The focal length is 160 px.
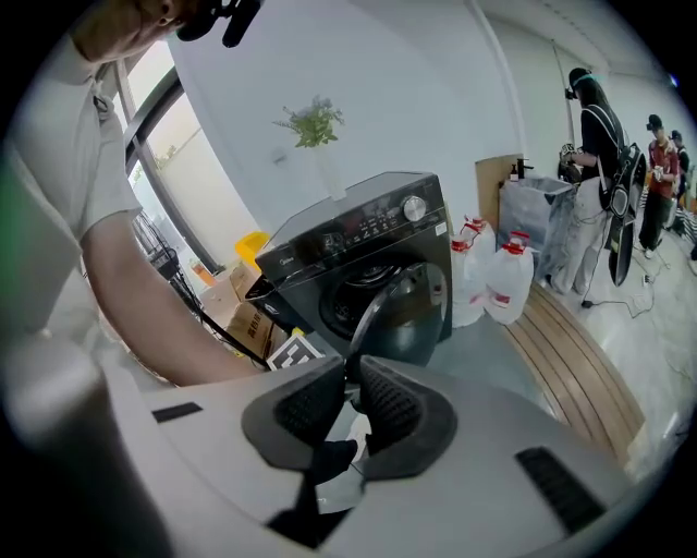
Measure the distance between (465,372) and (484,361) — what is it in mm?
115

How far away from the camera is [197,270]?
1.218 meters

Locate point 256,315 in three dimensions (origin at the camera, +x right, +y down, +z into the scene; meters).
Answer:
(-0.835, 0.320, 1.333)

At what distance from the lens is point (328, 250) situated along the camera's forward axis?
1.476ft

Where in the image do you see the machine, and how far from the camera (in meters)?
[358, 252], 0.457 meters

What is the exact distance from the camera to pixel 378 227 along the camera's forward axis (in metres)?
0.422

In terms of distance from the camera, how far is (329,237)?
1.412 feet

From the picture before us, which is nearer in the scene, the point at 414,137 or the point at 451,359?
the point at 451,359

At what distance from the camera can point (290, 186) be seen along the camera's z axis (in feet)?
3.219

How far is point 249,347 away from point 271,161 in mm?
1355

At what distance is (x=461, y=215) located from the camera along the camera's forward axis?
1.157 m

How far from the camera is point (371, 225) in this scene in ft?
1.370

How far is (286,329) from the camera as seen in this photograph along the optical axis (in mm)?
1339

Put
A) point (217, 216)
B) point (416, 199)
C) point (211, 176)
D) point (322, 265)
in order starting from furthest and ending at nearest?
point (217, 216), point (211, 176), point (322, 265), point (416, 199)

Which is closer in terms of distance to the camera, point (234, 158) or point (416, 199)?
point (416, 199)

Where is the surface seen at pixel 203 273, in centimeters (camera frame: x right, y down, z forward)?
(-139.5, -6.1, 125.6)

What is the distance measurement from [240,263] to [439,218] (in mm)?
1583

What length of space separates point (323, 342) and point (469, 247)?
1111mm
